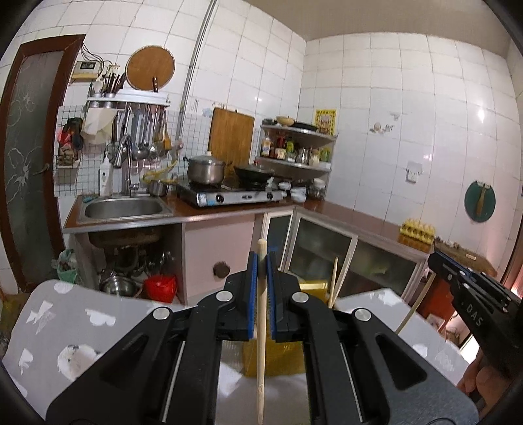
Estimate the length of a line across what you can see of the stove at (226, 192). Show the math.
True size ~ 77.2 cm
Endpoints: (176, 191), (282, 194)
Apparent size = sqrt((282 - 176)**2 + (194 - 191)**2) = 106 px
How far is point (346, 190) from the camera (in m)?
1.841
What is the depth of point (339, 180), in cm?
189.0
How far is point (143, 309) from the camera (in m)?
0.348
